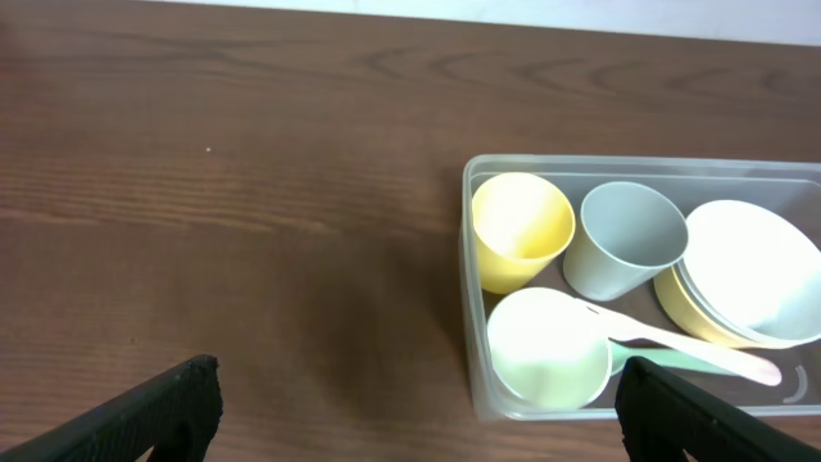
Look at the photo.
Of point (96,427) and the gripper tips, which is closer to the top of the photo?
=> The gripper tips
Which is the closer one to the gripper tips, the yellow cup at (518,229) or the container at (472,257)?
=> The container
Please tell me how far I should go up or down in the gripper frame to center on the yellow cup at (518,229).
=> 8.5 cm down
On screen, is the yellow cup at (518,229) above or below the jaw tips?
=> Above
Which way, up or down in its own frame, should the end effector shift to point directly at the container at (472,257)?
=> Down
